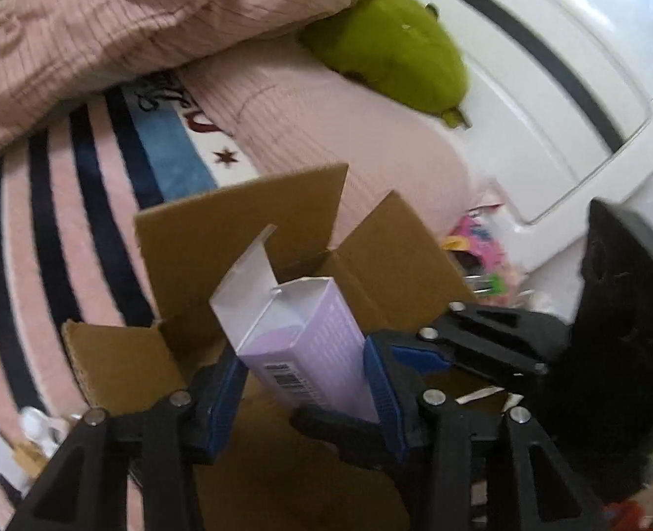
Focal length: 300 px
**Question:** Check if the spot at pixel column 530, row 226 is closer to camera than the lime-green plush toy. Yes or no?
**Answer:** no

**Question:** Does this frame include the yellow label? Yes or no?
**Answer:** no

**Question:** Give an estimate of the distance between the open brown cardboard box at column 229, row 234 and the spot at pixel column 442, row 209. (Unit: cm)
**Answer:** 32.9 cm

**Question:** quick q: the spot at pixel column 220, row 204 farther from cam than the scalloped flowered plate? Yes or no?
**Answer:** I can't find the scalloped flowered plate in this picture.

